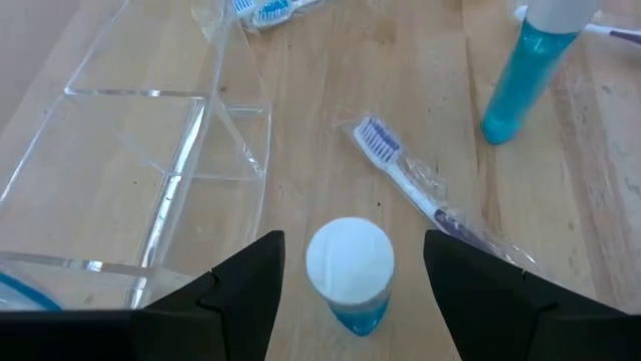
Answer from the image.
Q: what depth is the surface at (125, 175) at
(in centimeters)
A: Approximately 21.1 centimeters.
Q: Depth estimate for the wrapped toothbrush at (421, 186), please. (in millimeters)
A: It's roughly 179 millimeters from the lens.
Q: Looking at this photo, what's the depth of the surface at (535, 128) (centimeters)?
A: It's roughly 18.8 centimeters from the lens.
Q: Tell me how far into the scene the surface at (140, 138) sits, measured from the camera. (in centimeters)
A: I'd estimate 22.3 centimeters.
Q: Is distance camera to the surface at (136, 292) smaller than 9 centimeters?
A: No.
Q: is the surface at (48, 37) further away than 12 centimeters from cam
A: Yes.
